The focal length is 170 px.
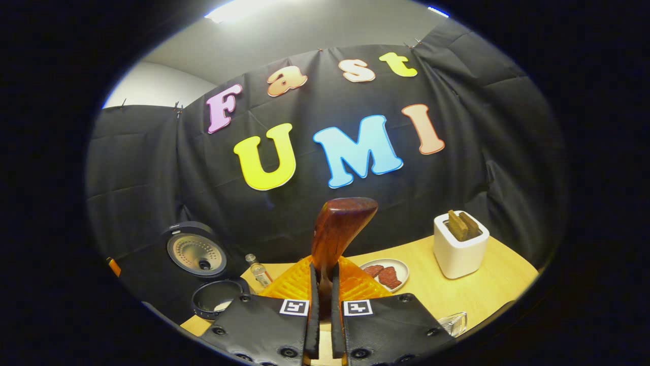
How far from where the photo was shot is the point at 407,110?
697 mm

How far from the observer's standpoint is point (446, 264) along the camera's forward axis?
1.087 feet

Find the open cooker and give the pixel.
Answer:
(216, 300)

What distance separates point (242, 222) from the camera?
847 mm

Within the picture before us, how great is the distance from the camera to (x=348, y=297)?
2.84 inches

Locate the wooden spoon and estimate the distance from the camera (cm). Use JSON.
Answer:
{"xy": [340, 229], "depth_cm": 8.6}

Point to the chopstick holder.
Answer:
(459, 251)

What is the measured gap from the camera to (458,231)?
1.068 feet

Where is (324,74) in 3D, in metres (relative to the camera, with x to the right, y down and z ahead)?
(-0.011, -0.737, 0.728)

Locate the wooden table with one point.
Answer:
[487, 290]

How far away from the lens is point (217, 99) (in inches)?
31.33

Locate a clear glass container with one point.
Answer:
[452,323]

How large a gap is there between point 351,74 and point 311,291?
3.443 ft

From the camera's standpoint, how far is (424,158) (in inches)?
27.65

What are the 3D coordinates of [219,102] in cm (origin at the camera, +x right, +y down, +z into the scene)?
(-75.4, -66.6, 80.4)

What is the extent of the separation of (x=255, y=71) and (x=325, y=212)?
1.258 metres

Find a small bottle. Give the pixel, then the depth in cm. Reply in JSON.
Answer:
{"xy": [259, 272], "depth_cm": 49.8}

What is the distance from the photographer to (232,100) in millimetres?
803

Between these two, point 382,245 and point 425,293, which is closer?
point 425,293

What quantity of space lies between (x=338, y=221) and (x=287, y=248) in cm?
87.5

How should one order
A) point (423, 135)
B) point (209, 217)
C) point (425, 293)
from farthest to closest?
point (209, 217)
point (423, 135)
point (425, 293)

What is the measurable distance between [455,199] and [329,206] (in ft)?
3.111
